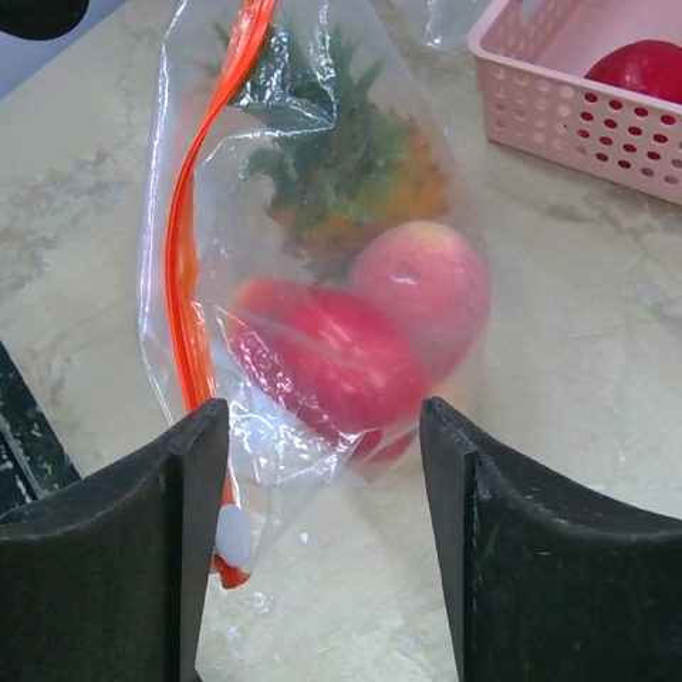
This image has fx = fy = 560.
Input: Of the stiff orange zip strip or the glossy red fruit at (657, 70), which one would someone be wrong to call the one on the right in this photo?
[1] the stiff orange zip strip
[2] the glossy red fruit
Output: 1
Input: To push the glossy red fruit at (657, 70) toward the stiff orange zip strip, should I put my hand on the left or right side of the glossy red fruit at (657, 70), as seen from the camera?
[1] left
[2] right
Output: 2
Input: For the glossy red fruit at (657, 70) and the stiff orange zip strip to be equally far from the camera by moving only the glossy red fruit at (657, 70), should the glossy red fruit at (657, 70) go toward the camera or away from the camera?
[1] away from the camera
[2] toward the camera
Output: 2
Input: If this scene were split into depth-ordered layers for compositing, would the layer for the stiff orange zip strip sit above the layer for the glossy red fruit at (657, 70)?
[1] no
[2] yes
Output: 2
